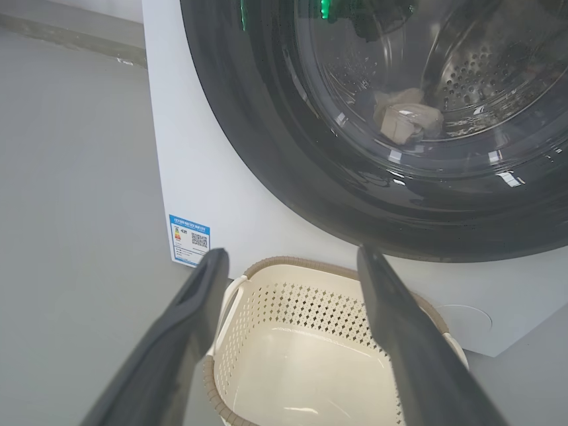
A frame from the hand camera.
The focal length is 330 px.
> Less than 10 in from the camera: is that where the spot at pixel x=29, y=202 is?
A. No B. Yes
A
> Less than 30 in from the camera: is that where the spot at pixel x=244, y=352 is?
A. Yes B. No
A
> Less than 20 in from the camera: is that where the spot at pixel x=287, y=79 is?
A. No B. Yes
B
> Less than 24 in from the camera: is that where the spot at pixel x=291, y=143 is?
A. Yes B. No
A
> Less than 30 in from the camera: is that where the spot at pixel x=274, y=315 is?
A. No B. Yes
B
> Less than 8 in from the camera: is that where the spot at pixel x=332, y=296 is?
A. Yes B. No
B
